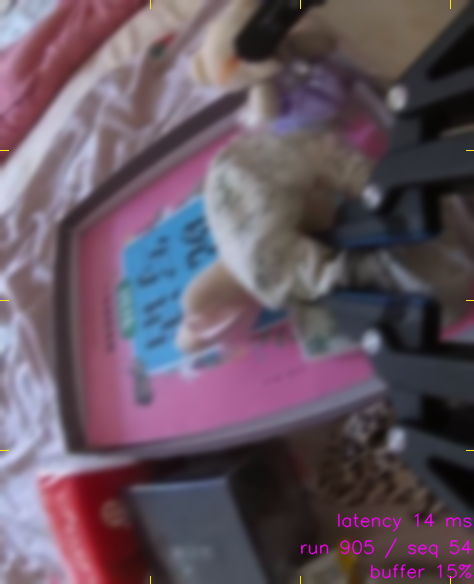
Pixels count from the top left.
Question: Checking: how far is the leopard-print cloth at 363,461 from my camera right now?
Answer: 13.1 centimetres

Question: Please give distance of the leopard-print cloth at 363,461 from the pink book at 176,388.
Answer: 12.6 centimetres

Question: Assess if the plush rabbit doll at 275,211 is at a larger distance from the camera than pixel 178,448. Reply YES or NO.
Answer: NO

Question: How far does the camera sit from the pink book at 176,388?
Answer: 20.4 centimetres

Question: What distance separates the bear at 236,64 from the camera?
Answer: 13.3 centimetres

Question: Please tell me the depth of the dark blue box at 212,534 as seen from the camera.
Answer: 11.4 centimetres

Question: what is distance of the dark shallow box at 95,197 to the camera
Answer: 27.0 centimetres

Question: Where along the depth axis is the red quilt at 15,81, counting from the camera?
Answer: 51.5 centimetres

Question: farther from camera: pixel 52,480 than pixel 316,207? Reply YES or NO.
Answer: YES

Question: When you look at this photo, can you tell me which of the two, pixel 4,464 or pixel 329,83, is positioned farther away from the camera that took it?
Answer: Pixel 4,464

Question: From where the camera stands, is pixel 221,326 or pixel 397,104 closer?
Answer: Pixel 397,104

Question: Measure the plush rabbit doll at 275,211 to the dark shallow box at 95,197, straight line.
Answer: 23.3 centimetres

